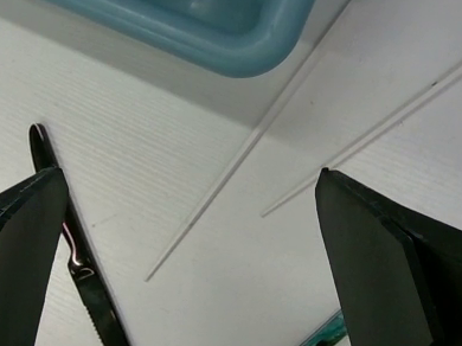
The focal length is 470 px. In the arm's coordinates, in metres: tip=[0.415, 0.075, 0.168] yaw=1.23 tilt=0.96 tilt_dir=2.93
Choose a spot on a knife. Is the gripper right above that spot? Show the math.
Knife: at (82, 264)
Where the gripper would land: (236, 168)
Error right in the image: about -0.108 m
Error up in the image: about -0.067 m
Image right, in the arm's axes = (cos(yaw), sin(yaw)) = (cos(1.23), sin(1.23)) = (0.334, 0.942)
Image up, in the arm's axes = (-sin(yaw), cos(yaw)) = (-0.942, 0.334)
Move = error right * image right + error up * image up = -0.108 * (0.334, 0.942) + (-0.067) * (-0.942, 0.334) = (0.027, -0.124) m
New position = tip + move = (0.415, 0.075) + (0.027, -0.124) = (0.442, -0.049) m
Length of the move = sqrt(0.027^2 + (-0.124)^2) = 0.127 m
Lined up (within 0.02 m)? 0.127 >= 0.02, so no
